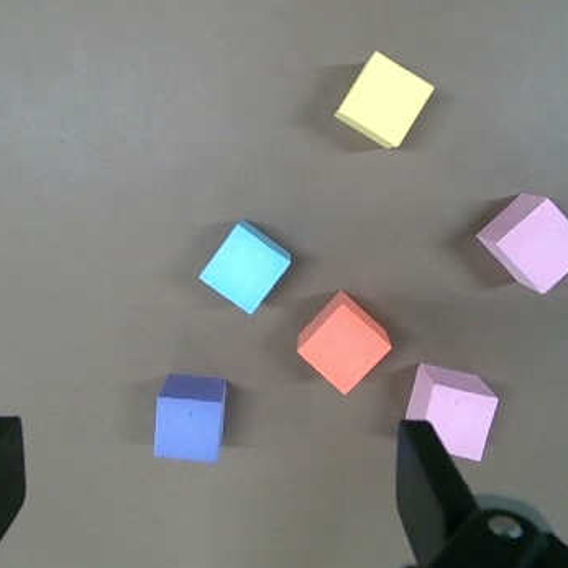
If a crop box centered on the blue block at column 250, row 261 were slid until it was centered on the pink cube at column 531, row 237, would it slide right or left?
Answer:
right
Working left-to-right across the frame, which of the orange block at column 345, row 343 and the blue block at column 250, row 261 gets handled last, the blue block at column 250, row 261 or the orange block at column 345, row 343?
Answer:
the orange block
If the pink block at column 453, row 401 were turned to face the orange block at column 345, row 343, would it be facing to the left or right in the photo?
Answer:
left
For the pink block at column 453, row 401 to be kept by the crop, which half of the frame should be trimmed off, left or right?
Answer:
left
